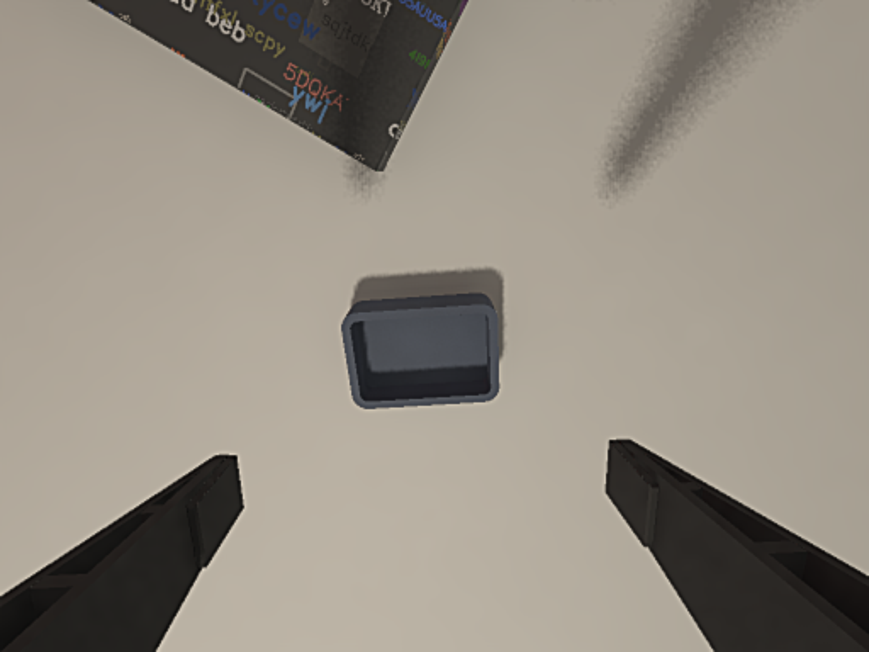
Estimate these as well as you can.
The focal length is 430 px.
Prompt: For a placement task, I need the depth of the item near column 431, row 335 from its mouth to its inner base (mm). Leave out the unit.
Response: 15

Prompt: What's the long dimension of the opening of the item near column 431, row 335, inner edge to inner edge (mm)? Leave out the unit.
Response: 64

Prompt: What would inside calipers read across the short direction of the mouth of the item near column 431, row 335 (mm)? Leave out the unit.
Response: 42

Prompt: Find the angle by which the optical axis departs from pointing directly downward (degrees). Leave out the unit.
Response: 20

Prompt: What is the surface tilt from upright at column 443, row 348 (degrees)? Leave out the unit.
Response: 90

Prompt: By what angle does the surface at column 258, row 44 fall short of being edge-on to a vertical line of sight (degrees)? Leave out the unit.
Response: 90

